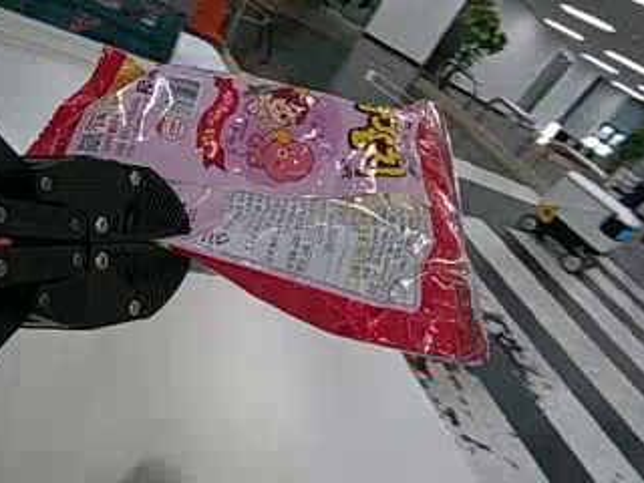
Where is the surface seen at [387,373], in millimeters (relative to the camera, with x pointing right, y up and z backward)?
(75, -151, -499)

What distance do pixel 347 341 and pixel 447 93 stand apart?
942.0cm

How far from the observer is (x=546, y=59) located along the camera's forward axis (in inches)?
428.77

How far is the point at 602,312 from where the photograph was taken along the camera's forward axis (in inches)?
144.87

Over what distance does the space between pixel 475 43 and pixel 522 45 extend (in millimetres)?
3155

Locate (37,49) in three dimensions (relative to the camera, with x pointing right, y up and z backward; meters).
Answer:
(-0.422, 0.285, -0.644)

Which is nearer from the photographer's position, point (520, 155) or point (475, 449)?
point (475, 449)

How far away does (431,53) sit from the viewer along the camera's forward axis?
9937 mm

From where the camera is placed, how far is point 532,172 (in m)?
6.725

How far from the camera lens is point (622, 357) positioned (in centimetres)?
313.0

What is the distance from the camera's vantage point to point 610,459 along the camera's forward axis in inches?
80.11

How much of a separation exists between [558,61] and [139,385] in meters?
12.948

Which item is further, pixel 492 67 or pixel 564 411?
pixel 492 67

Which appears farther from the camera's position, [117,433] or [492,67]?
[492,67]

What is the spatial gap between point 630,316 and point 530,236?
3.729 feet

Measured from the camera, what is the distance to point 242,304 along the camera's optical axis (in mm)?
464

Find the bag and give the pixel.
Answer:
[292,192]

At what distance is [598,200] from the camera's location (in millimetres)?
3862
